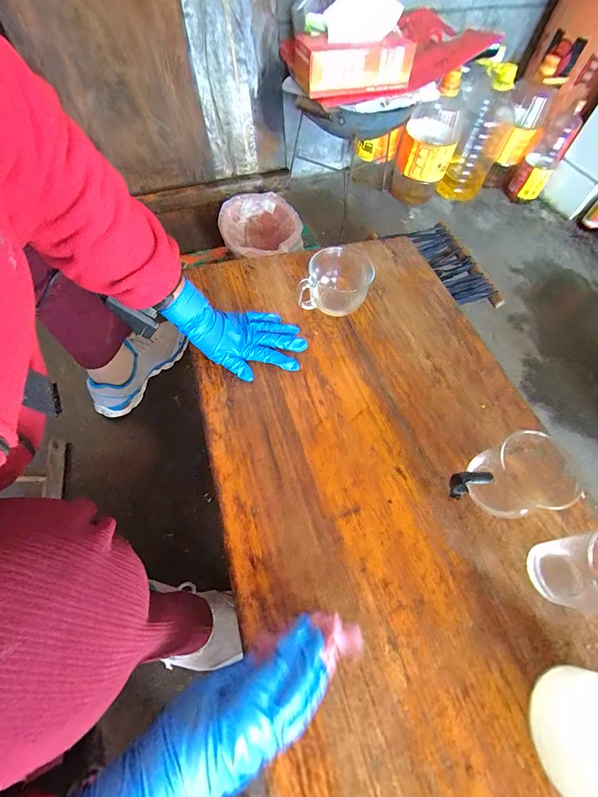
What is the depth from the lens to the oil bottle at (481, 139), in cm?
101.0
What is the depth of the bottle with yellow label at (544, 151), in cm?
102.3
